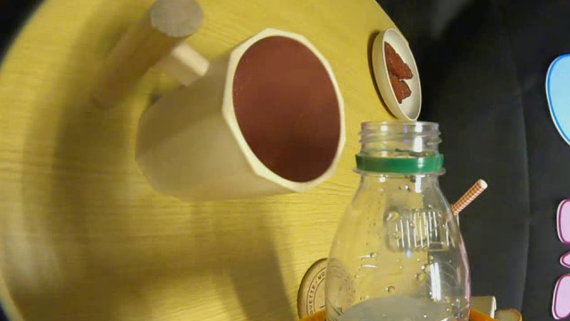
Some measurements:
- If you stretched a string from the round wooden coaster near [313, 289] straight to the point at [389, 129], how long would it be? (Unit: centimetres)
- 28.9 cm
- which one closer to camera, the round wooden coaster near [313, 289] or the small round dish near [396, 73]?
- The round wooden coaster
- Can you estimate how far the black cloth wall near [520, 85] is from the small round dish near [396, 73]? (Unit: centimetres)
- 29.5 cm
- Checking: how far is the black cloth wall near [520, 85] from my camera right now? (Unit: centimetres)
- 48.2 cm
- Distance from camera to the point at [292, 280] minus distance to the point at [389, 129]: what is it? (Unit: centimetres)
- 20.8 cm
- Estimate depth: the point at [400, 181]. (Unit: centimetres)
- 8.9 cm
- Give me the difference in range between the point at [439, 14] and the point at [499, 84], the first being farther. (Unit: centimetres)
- 13.4 cm
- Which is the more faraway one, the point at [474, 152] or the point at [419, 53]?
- The point at [419, 53]
